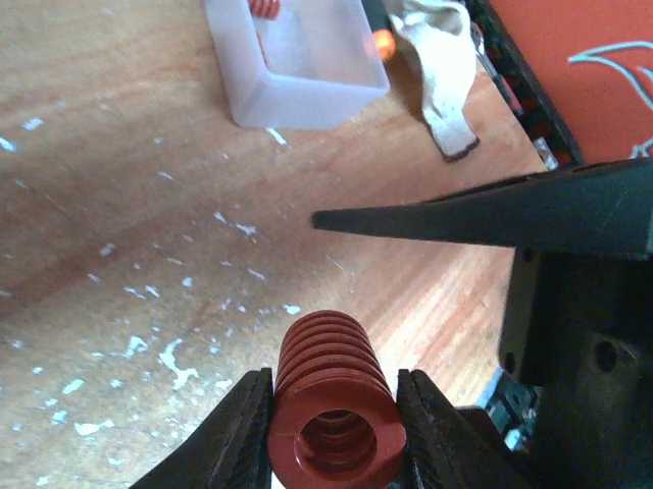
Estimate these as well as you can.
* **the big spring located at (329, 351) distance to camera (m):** 0.10
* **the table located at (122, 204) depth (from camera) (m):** 0.24
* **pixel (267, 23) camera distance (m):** 0.35
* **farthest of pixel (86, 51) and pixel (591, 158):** pixel (591, 158)
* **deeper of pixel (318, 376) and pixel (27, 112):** pixel (27, 112)
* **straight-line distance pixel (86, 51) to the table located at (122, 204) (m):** 0.11
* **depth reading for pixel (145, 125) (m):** 0.27
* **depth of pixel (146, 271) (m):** 0.24
